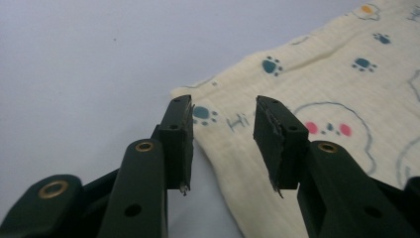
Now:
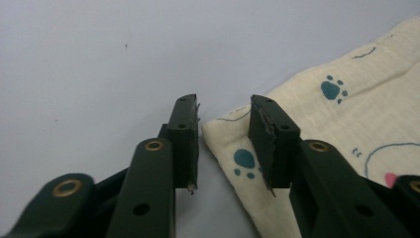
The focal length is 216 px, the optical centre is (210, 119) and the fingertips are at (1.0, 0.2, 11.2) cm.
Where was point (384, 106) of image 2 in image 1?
[311, 78]
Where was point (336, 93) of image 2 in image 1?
[273, 68]
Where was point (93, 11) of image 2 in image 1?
[88, 14]
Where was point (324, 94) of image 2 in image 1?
[264, 69]
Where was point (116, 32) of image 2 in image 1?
[107, 30]
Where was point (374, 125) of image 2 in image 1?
[303, 91]
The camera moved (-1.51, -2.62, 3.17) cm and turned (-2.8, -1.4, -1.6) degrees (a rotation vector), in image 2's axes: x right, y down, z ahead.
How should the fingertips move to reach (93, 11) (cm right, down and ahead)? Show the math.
Match in image 1: (88, 14)
Lens distortion: small
Without the rotation = (88, 14) rotated by (2.8, 1.4, 1.6) degrees = (95, -1)
Shift in y = -1 − 11 = -12 px
Pixels from centre = -1 − 119 = -120 px
Depth = (focal length × move down − pixels from centre × move ahead) / shift = (216 × (-2.62) − (-120) × 3.17) / (-12) = (-565.92 − (-380.4)) / (-12) = -185.52 / (-12) = 15.5 cm
Right of the camera = (x − centre x) × depth / focal length = (93 − 210) × 15.5 / 216 = -8.4 cm
Down from the camera = (y − centre y) × depth / focal length = (11 − 119) × 15.5 / 216 = -7.8 cm
From the fingertips = (right, down, depth) − fingertips = (-8.4, -7.8, 15.5) − (1.0, 0.2, 11.2) = (-9.4, -8.0, 4.3) cm
Is that point where the fingertips would close? no
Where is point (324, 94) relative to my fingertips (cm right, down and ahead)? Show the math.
Match in image 1: (264, 69)
Lens distortion: small
Without the rotation = (264, 69) rotated by (2.8, 1.4, 1.6) degrees = (272, 59)
Shift in x = 272 − 324 = -52 px
Pixels from centre = 272 − 210 = 62 px
Depth = (focal length × move right − pixels from centre × move ahead) / shift = (216 × (-1.51) − 62 × 3.17) / (-52) = (-326.16 − 196.54) / (-52) = -522.7 / (-52) = 10.1 cm
Right of the camera = (x − centre x) × depth / focal length = (324 − 210) × 10.1 / 216 = 5.3 cm
Down from the camera = (y − centre y) × depth / focal length = (94 − 119) × 10.1 / 216 = -1.2 cm
From the fingertips = (right, down, depth) − fingertips = (5.3, -1.2, 10.1) − (1.0, 0.2, 11.2) = (4.3, -1.4, -1.1) cm
Is that point where the fingertips would close? maybe
